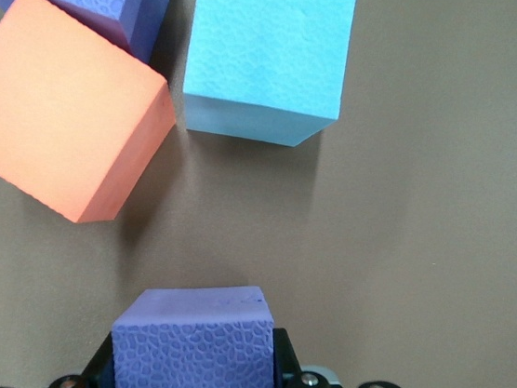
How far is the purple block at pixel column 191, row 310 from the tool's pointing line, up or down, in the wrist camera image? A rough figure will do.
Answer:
Up 24 millimetres
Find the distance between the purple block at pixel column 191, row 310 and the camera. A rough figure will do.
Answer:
About 141 millimetres
